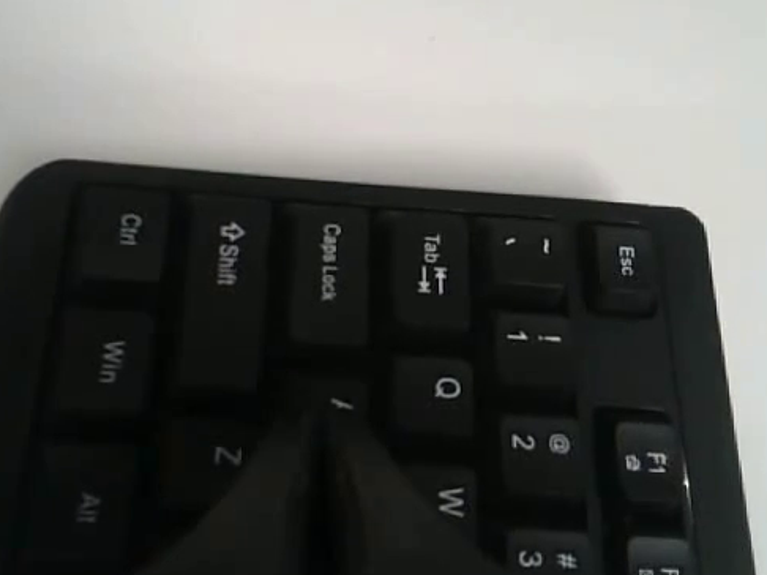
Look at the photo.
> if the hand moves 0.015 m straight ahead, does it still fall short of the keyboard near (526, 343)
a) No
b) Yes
b)
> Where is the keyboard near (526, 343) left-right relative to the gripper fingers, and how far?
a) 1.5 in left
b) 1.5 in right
b)
